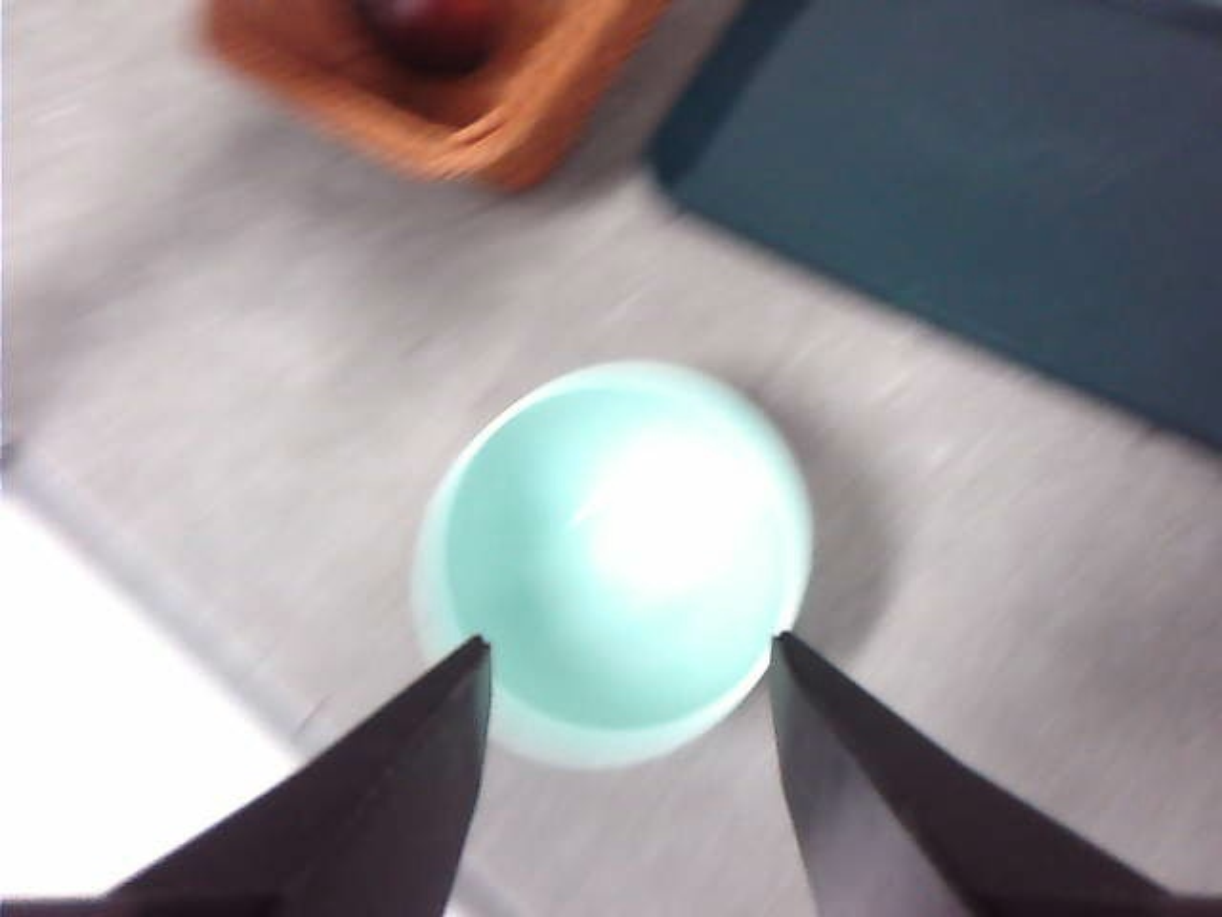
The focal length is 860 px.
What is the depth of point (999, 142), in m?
0.324
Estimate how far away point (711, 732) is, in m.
0.290
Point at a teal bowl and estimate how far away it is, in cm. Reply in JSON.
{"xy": [617, 533], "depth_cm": 32.2}
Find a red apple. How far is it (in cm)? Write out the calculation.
Position in the image: (443, 37)
Edges: (377, 37), (497, 37)
Span in the image = 497 - 377 = 120 px
Actual span ~ 5.4 cm
Distance = focal length * actual span / span in the image = 860 * 5.4 / 120 = 38.7 cm
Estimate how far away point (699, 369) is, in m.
0.333
